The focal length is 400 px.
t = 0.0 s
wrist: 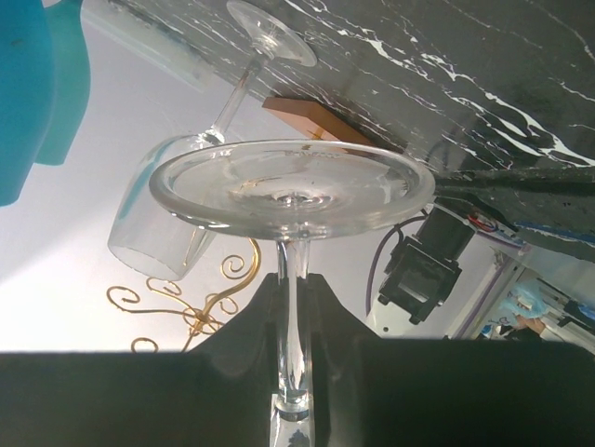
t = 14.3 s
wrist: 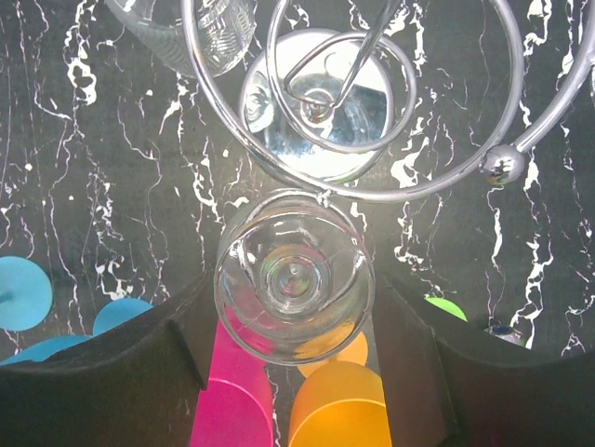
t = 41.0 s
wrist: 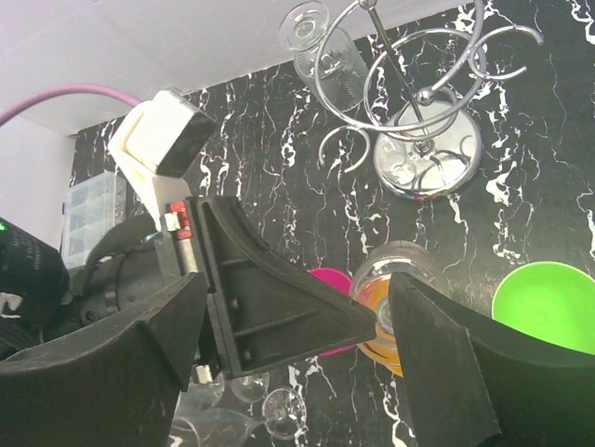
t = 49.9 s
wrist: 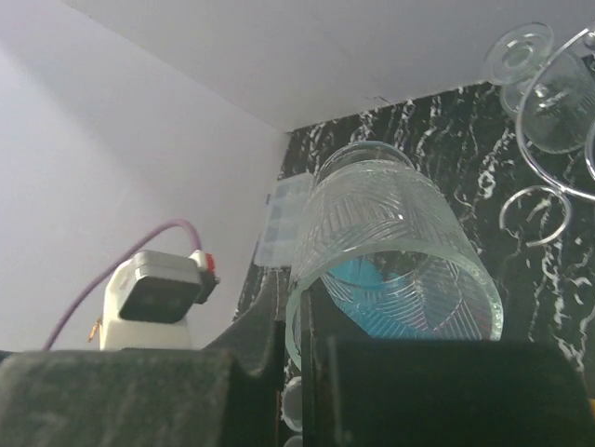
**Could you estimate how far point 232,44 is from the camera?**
77.9 cm

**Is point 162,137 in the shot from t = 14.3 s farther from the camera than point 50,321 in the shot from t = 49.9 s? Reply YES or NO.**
NO

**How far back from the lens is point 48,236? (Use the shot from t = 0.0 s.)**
88.1 cm

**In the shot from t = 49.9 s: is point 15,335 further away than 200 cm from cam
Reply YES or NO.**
NO

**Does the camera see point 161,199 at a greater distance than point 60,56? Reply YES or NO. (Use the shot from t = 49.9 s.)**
YES

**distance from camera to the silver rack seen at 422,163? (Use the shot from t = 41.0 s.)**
53.7 cm

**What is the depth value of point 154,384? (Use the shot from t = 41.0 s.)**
9.8 cm

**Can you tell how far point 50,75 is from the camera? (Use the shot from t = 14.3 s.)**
37.8 cm

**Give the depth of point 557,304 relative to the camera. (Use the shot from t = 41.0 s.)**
31.1 cm

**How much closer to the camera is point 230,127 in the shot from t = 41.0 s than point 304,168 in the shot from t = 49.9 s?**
22.4 cm

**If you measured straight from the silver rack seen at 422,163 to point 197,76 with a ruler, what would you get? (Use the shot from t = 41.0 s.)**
46.4 cm

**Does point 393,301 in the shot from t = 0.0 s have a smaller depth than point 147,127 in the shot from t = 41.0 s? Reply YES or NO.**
NO

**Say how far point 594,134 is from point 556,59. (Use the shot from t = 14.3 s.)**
8.3 cm

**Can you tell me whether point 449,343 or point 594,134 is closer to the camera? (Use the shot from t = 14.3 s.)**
point 449,343

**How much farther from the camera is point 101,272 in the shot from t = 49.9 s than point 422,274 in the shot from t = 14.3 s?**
45.8 cm

